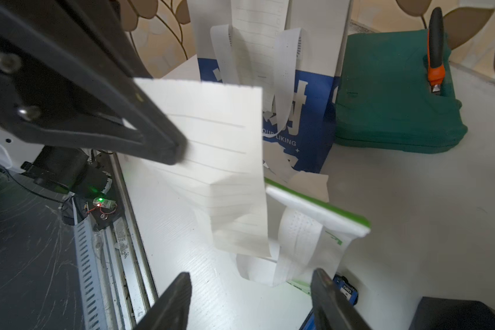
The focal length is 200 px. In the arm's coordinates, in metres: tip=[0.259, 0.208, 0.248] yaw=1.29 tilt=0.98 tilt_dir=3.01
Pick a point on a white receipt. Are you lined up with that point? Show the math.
White receipt: at (215, 112)
Going straight down, the gripper lands at: (281, 286)
Gap right in the image ≈ -0.002 m
Gap up in the image ≈ 0.053 m
Image right, in the arm's axes = (cos(yaw), sin(yaw)) = (cos(1.29), sin(1.29)) = (0.277, 0.961)
Image up, in the arm's axes = (-sin(yaw), cos(yaw)) = (-0.961, 0.277)
Move = gap right × image right + gap up × image up = -0.002 × (0.277, 0.961) + 0.053 × (-0.961, 0.277) = (-0.051, 0.013) m
Target = tip + move = (0.259, 0.208) + (-0.051, 0.013) = (0.208, 0.221) m
Length of the move = √((-0.051)² + 0.013²) = 0.053 m
Lined up (within 0.02 m)? 0.053 ≥ 0.02, so no
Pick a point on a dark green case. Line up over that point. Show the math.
Dark green case: at (391, 114)
Going straight down, the gripper lands at: (281, 286)
Gap right in the image ≈ 0.203 m
Gap up in the image ≈ 0.238 m
Image right, in the arm's axes = (cos(yaw), sin(yaw)) = (cos(1.29), sin(1.29)) = (0.277, 0.961)
Image up, in the arm's axes = (-sin(yaw), cos(yaw)) = (-0.961, 0.277)
Move = gap right × image right + gap up × image up = 0.203 × (0.277, 0.961) + 0.238 × (-0.961, 0.277) = (-0.172, 0.261) m
Target = tip + move = (0.259, 0.208) + (-0.172, 0.261) = (0.087, 0.469) m
Length of the move = √((-0.172)² + 0.261²) = 0.313 m
Already lined up (within 0.02 m)? 0.313 ≥ 0.02, so no
